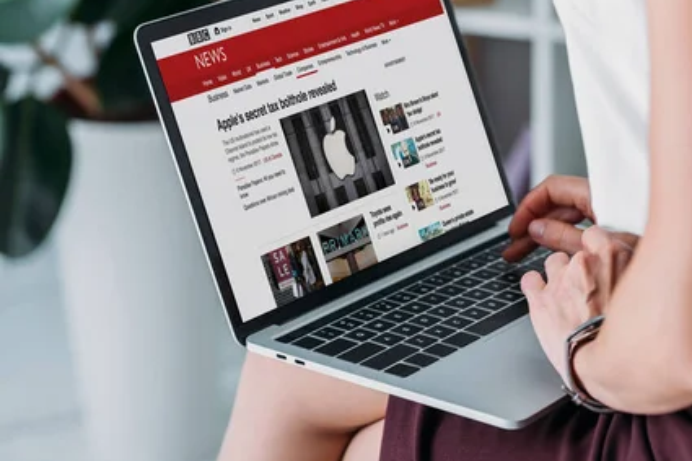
<question>How much distance lies between the silver bracelet at column 570, row 380 and the keyboard key at column 500, row 318, point to point (m)?</question>
<answer>0.17 meters.</answer>
<question>What's nearer the camera in this picture, the laptop keyboard at column 425, row 315 or the silver bracelet at column 570, row 380?</question>
<answer>The silver bracelet.</answer>
